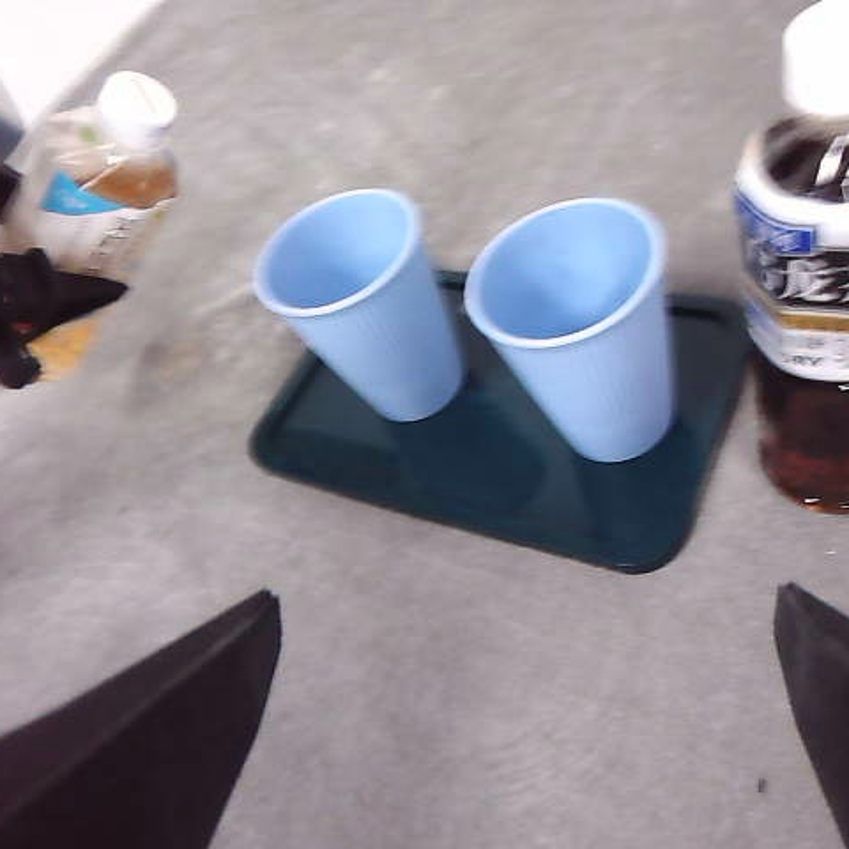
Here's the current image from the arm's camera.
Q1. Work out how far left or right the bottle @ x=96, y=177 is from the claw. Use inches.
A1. 8.0 inches to the left

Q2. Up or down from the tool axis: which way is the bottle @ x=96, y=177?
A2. up

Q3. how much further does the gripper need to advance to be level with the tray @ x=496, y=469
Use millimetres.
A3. 273 millimetres

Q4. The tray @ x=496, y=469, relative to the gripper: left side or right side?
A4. left

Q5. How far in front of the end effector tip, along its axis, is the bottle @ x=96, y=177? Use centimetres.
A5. 29.0 centimetres

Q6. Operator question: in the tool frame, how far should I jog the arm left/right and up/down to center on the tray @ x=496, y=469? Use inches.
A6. 0.6 inches to the left, then 4.0 inches down

